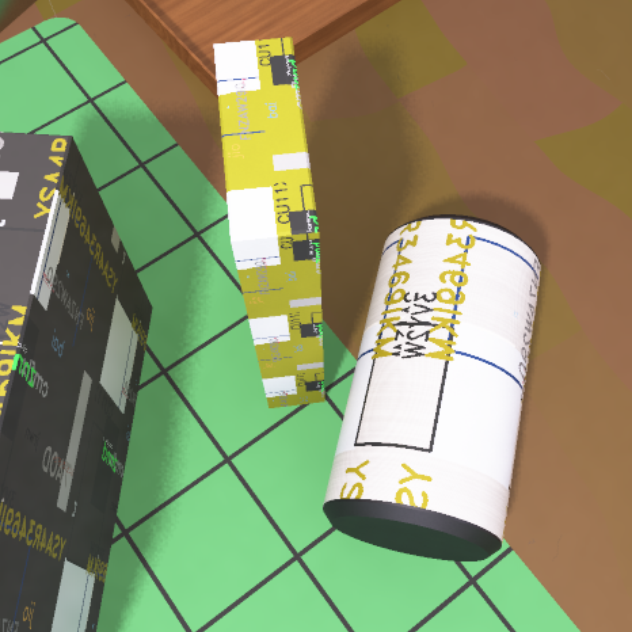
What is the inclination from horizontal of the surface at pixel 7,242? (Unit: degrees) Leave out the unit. 0
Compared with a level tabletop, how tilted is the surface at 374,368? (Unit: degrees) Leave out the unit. 49
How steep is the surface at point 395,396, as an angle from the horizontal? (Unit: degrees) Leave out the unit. 27
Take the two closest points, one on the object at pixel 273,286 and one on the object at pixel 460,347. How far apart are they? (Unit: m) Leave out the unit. 0.011
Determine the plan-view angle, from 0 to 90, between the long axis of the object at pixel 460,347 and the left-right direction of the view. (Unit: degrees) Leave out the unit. 77
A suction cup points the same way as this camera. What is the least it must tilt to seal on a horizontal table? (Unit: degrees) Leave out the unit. 25
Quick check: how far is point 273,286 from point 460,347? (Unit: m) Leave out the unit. 0.079
